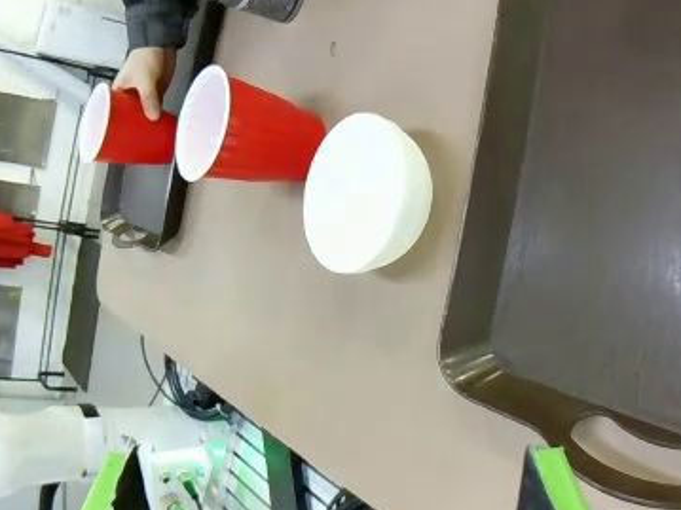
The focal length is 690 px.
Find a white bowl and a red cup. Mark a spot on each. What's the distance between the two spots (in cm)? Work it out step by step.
White bowl: pixel (367, 201), depth: about 45.2 cm
Red cup: pixel (241, 131), depth: about 52.6 cm
Difference across the image: about 11.1 cm
Depth difference = 52.6 - 45.2 = 7.4 cm
Straight-line distance = sqrt(difference across the image^2 + depth difference^2) = sqrt(11.1^2 + 7.4^2) = 13.3 cm
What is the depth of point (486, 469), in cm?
40.3
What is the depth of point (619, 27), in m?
0.349
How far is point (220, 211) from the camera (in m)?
0.745
